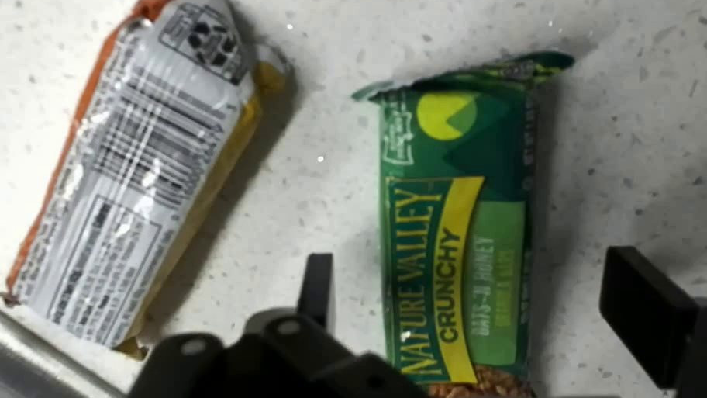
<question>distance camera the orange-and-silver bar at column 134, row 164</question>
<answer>Approx. 148 mm.</answer>
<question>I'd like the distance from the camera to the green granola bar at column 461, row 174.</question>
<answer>Approx. 145 mm.</answer>
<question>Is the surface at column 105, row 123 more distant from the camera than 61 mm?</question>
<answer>Yes.</answer>
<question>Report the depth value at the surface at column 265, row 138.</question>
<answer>Approx. 169 mm.</answer>
